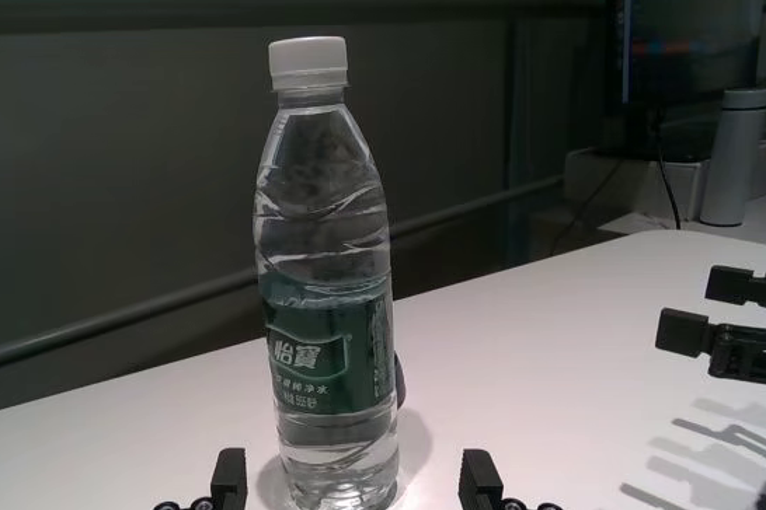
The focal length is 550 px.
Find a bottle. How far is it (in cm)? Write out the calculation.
Location: (328, 304)
Edges: (258, 287), (390, 275)
Span in the image = sqrt((390 - 258)^2 + (287 - 275)^2) = 133 px
True span: about 6.0 cm
Depth = focal length * true span / span in the image = 550 * 6.0 / 133 = 24.8 cm
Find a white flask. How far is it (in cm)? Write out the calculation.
Location: (734, 157)
Edges: (718, 225), (749, 89)
Span in the image = sqrt((749 - 718)^2 + (225 - 89)^2) = 139 px
True span: about 21.3 cm
Depth = focal length * true span / span in the image = 550 * 21.3 / 139 = 84.3 cm
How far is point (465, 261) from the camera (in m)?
1.294
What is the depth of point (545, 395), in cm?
37.5
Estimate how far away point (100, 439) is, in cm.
37.4
